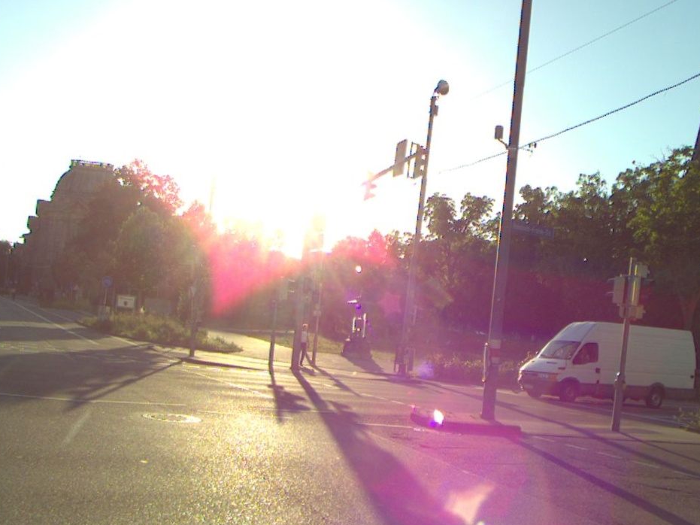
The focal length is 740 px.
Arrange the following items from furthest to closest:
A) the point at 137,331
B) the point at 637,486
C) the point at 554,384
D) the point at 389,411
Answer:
1. the point at 137,331
2. the point at 554,384
3. the point at 389,411
4. the point at 637,486

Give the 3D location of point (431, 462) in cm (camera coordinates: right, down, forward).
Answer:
(100, 234, 885)

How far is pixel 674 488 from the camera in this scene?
29.3 feet

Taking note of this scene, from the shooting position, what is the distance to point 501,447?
35.4ft

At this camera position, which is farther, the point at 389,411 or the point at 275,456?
the point at 389,411

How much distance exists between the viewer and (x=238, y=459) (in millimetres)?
7727

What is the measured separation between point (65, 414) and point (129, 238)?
44347 millimetres

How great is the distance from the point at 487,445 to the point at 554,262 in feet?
160

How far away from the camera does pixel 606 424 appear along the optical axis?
1641 centimetres

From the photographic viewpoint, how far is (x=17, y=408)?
949 cm

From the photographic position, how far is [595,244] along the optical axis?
5065 cm

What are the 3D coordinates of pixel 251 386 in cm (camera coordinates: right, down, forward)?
(-218, 267, 1636)

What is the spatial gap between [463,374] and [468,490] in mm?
25587

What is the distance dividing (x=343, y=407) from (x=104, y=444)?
6.94 metres

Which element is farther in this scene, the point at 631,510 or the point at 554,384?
the point at 554,384

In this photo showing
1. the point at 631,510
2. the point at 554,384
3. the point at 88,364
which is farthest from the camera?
the point at 554,384

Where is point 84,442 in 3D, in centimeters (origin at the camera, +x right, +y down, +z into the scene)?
(-275, 180, 765)

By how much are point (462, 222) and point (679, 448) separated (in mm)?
67484

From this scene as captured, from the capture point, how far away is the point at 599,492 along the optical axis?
808 centimetres

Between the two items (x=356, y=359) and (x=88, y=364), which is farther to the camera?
(x=356, y=359)

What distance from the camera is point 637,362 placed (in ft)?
82.4

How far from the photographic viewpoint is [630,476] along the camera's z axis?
9564mm

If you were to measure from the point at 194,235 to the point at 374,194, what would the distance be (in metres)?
19.5
